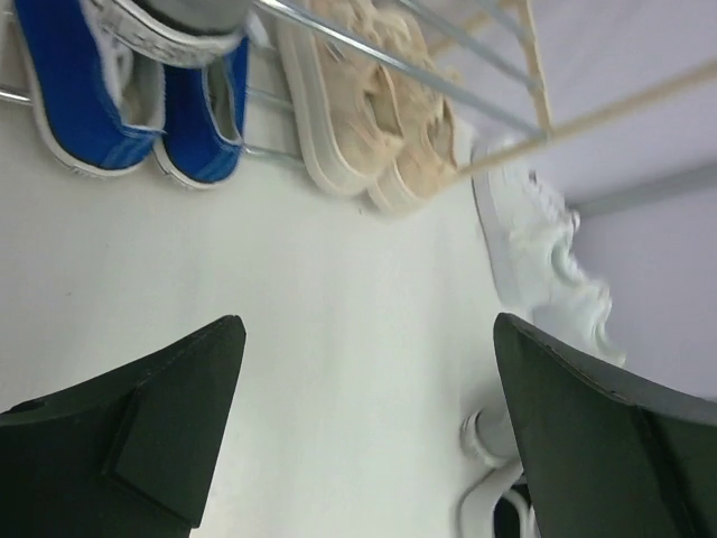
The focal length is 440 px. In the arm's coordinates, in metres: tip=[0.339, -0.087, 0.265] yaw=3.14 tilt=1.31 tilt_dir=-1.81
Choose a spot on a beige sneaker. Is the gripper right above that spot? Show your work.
Beige sneaker: at (350, 126)
Where the gripper would land: (154, 380)
Error right in the image ≈ 0.103 m
Error up in the image ≈ 0.221 m
Image right, in the arm's axes = (cos(yaw), sin(yaw)) = (cos(3.14), sin(3.14)) = (-1.000, 0.002)
Image up, in the arm's axes = (-sin(yaw), cos(yaw)) = (-0.002, -1.000)
Move = error right × image right + error up × image up = 0.103 × (-1.000, 0.002) + 0.221 × (-0.002, -1.000) = (-0.103, -0.221) m
Target = tip + move = (0.339, -0.087) + (-0.103, -0.221) = (0.236, -0.308) m
Distance to move = √((-0.103)² + (-0.221)²) = 0.244 m
Lined up (within 0.02 m)? 0.244 ≥ 0.02, so no
